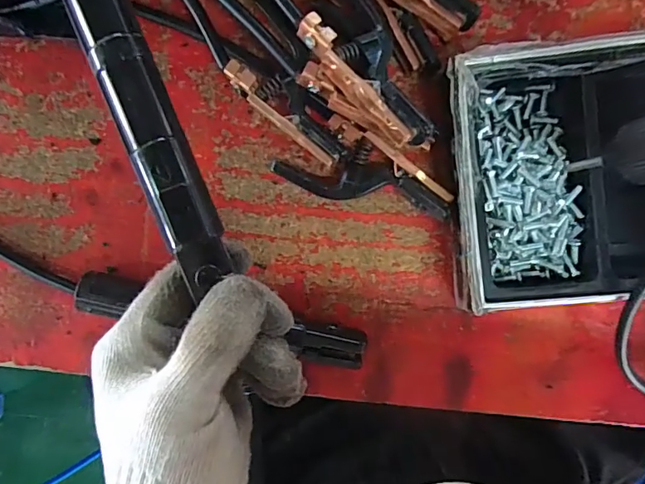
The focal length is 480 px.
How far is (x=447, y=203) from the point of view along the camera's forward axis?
1.027 feet

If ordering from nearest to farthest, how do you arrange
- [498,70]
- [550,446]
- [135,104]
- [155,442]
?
[155,442]
[135,104]
[498,70]
[550,446]

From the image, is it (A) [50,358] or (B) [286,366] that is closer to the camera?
(B) [286,366]

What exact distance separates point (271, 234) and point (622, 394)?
0.839ft

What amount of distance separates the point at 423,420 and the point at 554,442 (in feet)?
0.34

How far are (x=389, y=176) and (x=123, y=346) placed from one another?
0.19m

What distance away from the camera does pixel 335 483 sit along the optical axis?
404 millimetres

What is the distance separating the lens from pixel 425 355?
0.33 meters

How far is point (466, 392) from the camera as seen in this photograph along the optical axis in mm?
334

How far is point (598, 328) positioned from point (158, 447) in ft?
0.96

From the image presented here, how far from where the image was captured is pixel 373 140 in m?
0.32

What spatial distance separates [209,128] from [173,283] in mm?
141

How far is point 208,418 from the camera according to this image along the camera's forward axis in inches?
7.88

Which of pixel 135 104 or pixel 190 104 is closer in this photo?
pixel 135 104

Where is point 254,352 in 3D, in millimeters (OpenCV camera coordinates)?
(-34, 55, 234)

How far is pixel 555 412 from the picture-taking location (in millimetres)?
337

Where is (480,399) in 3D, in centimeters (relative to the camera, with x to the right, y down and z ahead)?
(10.6, 10.7, 33.4)

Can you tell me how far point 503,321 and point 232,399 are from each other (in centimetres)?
19.0

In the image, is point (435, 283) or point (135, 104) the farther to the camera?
point (435, 283)

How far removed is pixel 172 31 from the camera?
0.33m

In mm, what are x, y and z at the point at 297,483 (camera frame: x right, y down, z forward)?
(-22, 208, 405)

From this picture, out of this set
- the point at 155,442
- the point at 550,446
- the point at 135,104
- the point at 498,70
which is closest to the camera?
the point at 155,442

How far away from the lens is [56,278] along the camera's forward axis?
0.33m
